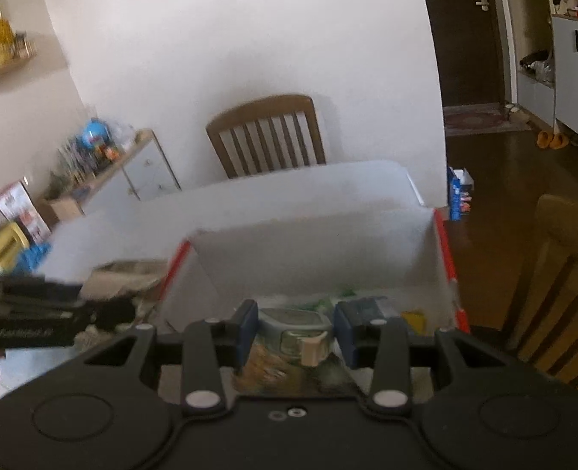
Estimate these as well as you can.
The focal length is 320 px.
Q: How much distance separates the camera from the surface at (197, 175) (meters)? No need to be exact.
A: 1.53 meters
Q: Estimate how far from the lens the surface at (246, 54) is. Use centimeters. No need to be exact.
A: 113 centimeters
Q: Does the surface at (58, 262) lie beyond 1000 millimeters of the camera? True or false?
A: false
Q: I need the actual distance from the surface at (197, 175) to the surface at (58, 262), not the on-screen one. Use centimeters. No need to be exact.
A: 92 centimeters
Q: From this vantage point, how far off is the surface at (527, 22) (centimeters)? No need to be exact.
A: 167 centimeters
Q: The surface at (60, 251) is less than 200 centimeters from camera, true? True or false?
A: true
